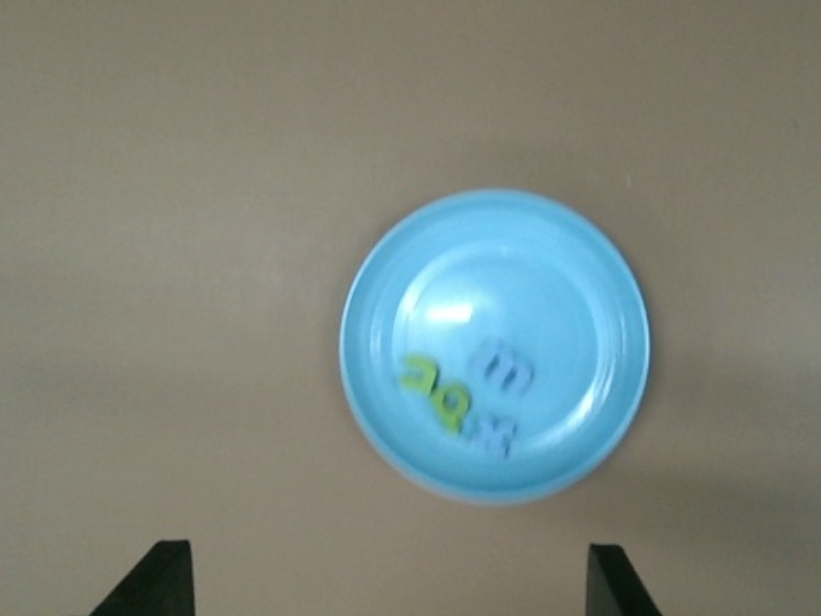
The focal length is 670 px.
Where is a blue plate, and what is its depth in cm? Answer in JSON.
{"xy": [497, 325], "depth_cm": 45.0}
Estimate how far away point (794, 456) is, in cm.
43.0
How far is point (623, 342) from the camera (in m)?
0.428
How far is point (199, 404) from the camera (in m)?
0.483
